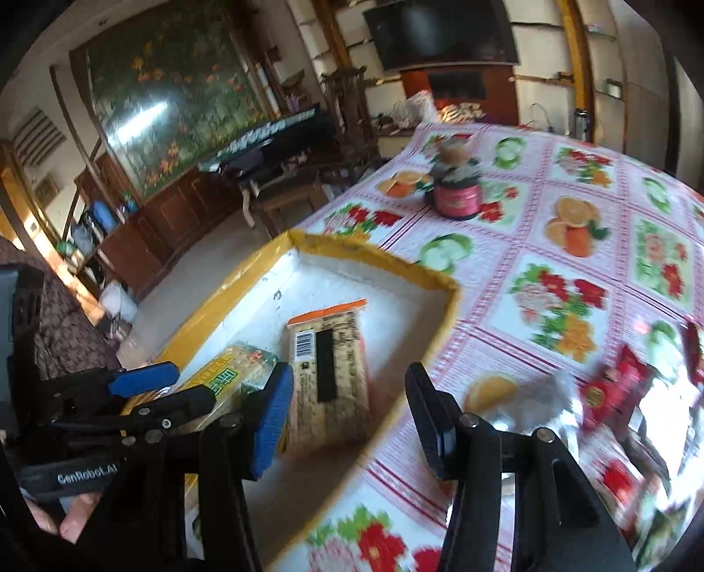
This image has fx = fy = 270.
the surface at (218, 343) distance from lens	0.24 m.
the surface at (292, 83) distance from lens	2.41 m.
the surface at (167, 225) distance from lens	2.17 m.
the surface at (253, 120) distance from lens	2.45 m.
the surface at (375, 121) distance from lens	2.17 m.
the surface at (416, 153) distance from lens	0.43 m.
